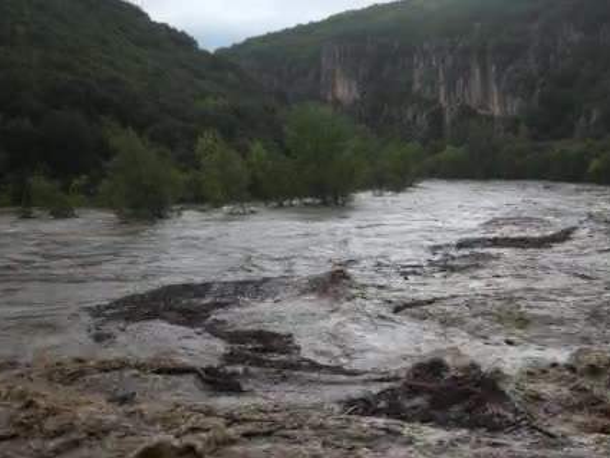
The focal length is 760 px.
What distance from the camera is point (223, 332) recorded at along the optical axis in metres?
12.3

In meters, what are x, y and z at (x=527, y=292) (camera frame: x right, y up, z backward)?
(4.59, -1.30, -15.81)

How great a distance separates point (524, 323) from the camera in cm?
1287

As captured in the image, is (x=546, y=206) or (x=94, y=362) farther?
(x=546, y=206)

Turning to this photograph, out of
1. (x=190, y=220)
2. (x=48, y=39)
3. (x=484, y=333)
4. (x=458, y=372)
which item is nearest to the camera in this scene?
(x=458, y=372)

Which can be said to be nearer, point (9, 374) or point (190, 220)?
point (9, 374)

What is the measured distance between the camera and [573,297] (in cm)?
1525

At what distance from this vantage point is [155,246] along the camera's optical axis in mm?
26328

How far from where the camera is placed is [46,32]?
77.6 meters

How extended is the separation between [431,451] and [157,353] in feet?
16.7

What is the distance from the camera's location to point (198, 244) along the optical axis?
26.7m

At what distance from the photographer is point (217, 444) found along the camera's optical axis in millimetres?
7315

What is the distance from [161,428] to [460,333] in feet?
19.6

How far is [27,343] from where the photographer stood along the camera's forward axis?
1174cm

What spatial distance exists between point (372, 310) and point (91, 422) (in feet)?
23.1

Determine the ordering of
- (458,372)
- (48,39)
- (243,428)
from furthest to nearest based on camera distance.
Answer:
(48,39) → (458,372) → (243,428)

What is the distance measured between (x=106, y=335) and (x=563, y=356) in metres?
6.95

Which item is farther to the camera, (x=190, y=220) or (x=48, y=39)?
(x=48, y=39)

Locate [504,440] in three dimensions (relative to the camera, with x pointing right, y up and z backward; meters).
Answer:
(1.93, -2.04, -7.41)

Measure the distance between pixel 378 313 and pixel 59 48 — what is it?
71.1 meters

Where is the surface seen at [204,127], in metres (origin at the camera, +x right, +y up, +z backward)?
(-9.85, 9.98, -74.28)

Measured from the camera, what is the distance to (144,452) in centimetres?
703

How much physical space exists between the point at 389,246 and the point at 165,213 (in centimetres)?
1903
